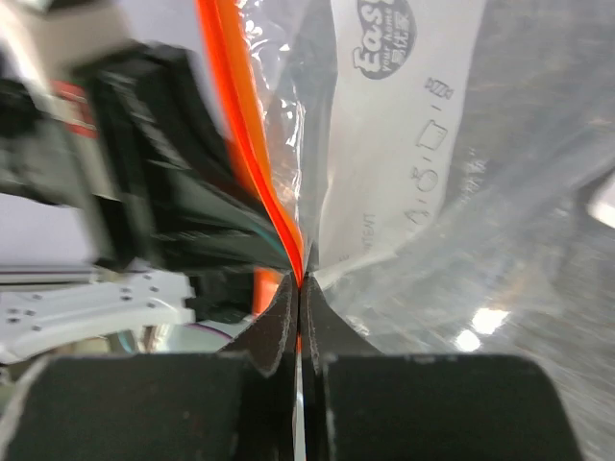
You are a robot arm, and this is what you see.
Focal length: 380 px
Which is closer: the spot at pixel [164, 305], the spot at pixel [558, 239]? -> the spot at pixel [558, 239]
Pick the nearer of the spot at pixel [574, 204] and the spot at pixel [168, 215]. -> the spot at pixel [168, 215]
Distance from camera: which is greater, the spot at pixel [188, 345] or the spot at pixel [260, 213]? -> the spot at pixel [188, 345]
What's the distance to the spot at pixel [208, 177] from the camera position? Roughly is fine. -> approximately 7 inches
Distance, the spot at pixel [208, 177] to the spot at pixel [558, 239]? Roughly is fine. -> approximately 10 inches
